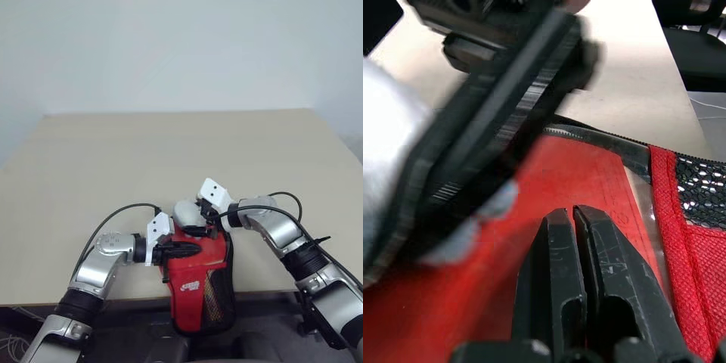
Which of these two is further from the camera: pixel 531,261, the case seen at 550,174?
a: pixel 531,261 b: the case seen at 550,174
b
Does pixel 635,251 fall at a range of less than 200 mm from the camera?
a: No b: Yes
b
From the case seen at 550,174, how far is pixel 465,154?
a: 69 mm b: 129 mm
a
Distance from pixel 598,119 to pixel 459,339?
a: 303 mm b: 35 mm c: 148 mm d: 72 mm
c
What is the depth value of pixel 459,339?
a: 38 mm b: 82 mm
b
